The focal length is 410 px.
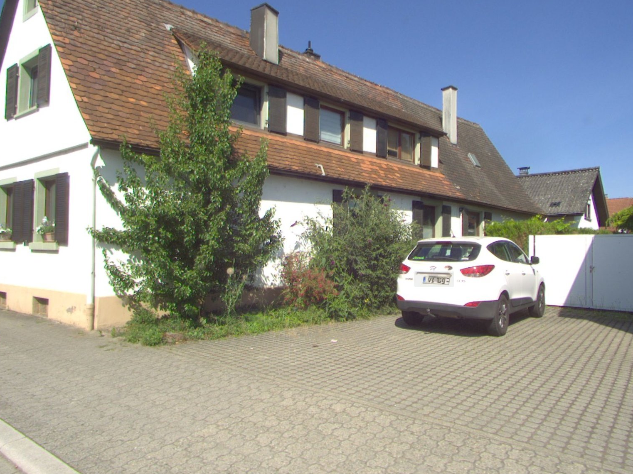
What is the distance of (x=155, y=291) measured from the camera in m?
7.23

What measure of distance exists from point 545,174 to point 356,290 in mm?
21853

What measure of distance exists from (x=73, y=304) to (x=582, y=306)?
37.5ft

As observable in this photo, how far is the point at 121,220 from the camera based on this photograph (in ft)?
25.5

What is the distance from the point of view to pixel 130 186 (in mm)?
6758

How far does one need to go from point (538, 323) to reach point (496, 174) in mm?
11460

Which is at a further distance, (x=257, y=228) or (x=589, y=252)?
(x=589, y=252)

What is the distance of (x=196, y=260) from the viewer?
6.26 metres

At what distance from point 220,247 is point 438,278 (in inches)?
148

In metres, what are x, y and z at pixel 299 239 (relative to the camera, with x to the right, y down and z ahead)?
(-0.39, 0.05, 9.75)

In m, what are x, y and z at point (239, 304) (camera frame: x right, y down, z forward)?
(-1.33, 1.13, 7.07)

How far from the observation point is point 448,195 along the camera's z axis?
523 inches

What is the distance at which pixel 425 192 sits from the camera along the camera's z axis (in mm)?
12397

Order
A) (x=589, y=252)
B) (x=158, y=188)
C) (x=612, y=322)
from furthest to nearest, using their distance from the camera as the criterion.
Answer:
(x=589, y=252) > (x=612, y=322) > (x=158, y=188)

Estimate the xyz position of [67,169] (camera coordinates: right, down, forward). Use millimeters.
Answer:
(-4767, -1254, 7969)

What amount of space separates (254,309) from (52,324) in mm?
3658

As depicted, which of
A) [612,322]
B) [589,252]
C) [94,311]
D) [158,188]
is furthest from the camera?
[589,252]

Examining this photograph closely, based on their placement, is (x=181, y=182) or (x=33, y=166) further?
(x=33, y=166)

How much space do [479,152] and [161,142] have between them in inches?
601

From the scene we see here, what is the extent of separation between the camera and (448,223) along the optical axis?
13.5m

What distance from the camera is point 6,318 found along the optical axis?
8.19 metres

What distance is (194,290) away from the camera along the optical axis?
7.15 m
